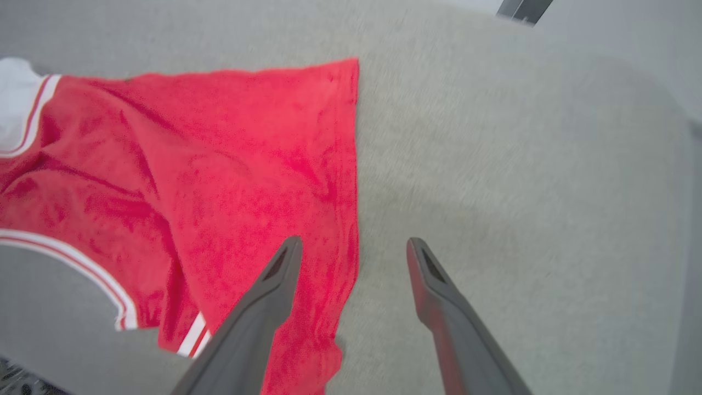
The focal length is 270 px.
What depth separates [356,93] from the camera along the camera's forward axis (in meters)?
0.236

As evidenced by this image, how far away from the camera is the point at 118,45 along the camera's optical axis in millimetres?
255

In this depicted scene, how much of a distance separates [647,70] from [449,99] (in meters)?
0.245

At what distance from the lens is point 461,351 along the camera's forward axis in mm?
64

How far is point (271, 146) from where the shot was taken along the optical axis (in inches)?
8.63

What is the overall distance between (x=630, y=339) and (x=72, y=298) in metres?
0.475

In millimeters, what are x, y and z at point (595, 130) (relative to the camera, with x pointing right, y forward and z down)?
(235, 252, -63)

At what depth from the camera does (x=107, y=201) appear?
214 mm

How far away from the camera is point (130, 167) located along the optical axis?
213mm

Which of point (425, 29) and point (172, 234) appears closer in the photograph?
point (172, 234)

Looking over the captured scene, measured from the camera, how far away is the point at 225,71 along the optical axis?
0.235m

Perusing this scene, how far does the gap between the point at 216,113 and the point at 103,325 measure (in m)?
0.203

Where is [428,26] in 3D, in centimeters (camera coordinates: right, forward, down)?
(7.9, 27.1, -17.2)

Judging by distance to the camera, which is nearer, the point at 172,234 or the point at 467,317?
the point at 467,317

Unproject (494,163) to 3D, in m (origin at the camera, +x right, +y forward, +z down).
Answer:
(0.127, 0.238, -0.029)

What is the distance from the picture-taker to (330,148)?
22.2 cm

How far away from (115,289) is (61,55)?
24.3cm

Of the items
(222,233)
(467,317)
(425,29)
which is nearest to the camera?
(467,317)

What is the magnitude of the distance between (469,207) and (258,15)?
0.270m

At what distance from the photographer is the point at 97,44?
256 millimetres

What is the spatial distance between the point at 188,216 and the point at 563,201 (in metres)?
0.311

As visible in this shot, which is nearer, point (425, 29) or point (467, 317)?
point (467, 317)

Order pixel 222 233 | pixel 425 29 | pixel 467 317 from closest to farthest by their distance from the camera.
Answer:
pixel 467 317
pixel 222 233
pixel 425 29
